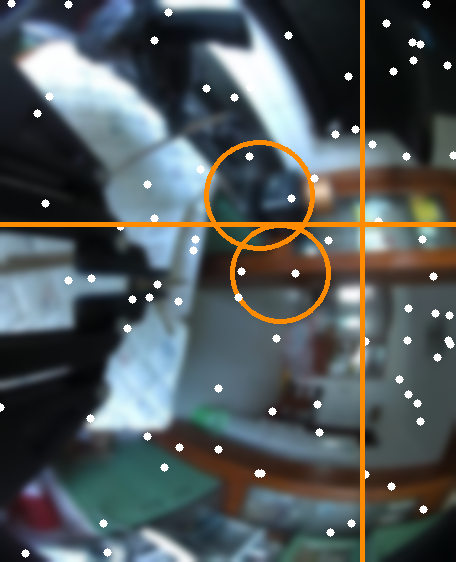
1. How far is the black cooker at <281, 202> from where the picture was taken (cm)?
Approximately 92.2cm.
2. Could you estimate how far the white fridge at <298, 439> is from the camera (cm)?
Approximately 143.2cm.
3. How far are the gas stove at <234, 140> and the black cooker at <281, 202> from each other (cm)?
Approximately 35.3cm.
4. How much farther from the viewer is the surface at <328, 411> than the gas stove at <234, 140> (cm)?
Approximately 237.3cm.
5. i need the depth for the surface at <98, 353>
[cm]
Approximately 6.0cm.
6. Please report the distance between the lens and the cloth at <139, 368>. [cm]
Approximately 42.6cm.
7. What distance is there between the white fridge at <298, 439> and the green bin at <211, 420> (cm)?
Approximately 80.5cm.
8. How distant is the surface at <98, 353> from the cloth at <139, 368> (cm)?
Approximately 42.5cm.
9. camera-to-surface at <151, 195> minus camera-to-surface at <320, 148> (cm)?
Approximately -48.7cm.
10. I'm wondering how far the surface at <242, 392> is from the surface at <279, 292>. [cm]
Approximately 172.8cm.
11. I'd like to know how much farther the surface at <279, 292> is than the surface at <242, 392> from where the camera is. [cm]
Approximately 101.6cm.
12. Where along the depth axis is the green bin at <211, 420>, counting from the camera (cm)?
Approximately 156.5cm.
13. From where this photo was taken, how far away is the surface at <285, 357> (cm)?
Approximately 368.6cm.
